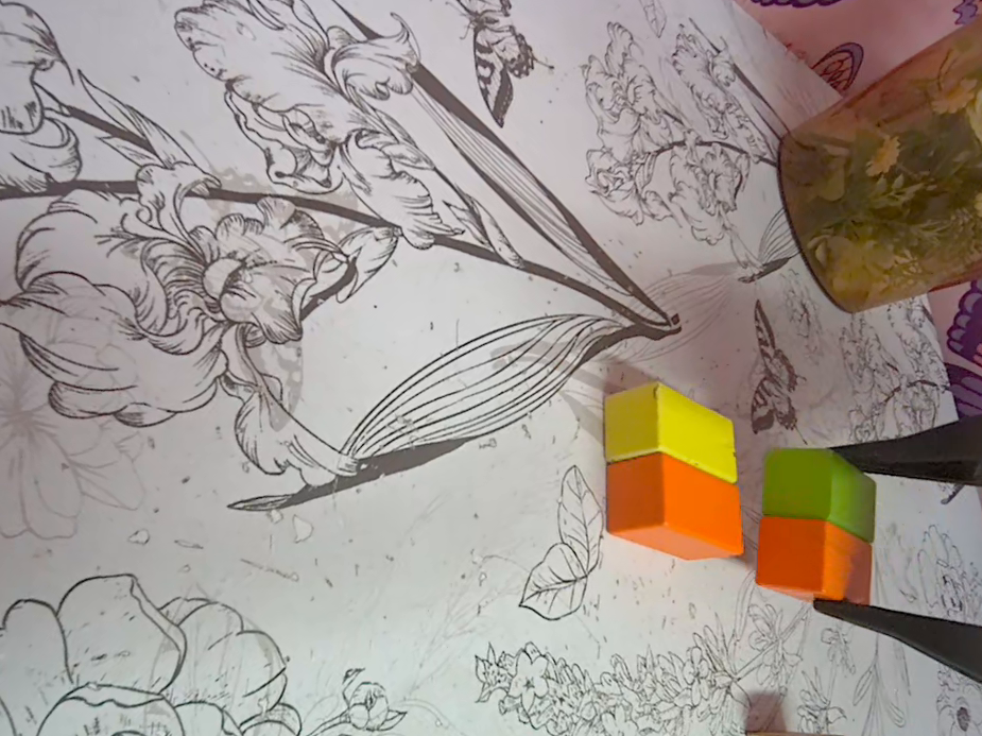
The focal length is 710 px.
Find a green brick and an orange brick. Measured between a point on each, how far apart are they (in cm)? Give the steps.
Green brick: pixel (816, 485), depth: about 31.9 cm
Orange brick: pixel (675, 508), depth: about 29.7 cm
Difference in the image plane: about 7.1 cm
Depth difference = 31.9 - 29.7 = 2.2 cm
Straight-line distance = sqrt(difference in the image plane^2 + depth difference^2) = sqrt(7.1^2 + 2.2^2) = 7.4 cm
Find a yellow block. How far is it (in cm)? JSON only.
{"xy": [654, 420], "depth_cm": 30.5}
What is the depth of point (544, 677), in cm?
26.8
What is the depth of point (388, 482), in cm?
24.4
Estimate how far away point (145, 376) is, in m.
0.20
